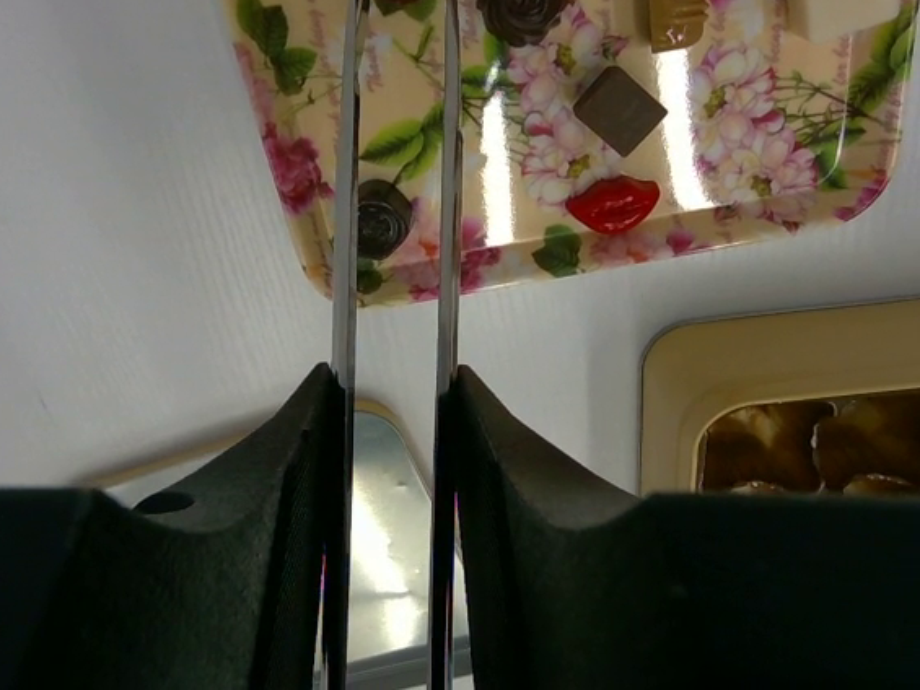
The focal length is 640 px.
> Consider the dark square at <617, 108>. Is the floral tray at <775, 140> to its right or its left in the image?
right
> From the caramel block at <678, 10>, is the floral tray at <775, 140> down or up in the frame?
down
> Does the dark square at <617, 108> measure under 1 cm across? Yes or no?
no
